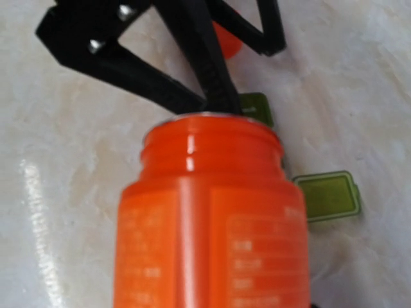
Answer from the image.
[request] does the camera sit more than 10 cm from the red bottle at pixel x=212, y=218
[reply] No
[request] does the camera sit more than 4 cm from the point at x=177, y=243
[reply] Yes
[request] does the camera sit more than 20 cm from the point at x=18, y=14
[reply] Yes
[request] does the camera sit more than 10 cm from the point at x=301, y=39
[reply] Yes
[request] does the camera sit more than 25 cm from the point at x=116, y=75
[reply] No
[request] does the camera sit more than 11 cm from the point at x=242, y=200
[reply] No
